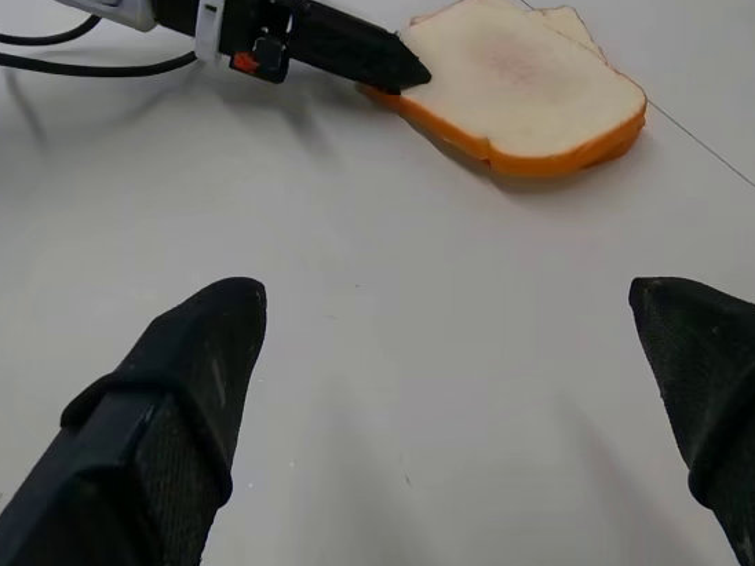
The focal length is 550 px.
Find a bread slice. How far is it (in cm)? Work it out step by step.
Pixel: (520, 97)
Endpoints: (406, 29), (621, 154)
Size in the image = sqrt((621 - 406)**2 + (154 - 29)**2) = 249 px
Real size ~ 14.5 cm
Distance = focal length * real size / size in the image = 550 * 14.5 / 249 = 32.0 cm
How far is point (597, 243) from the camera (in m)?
0.250
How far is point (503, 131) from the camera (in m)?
0.276
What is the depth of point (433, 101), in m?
0.288
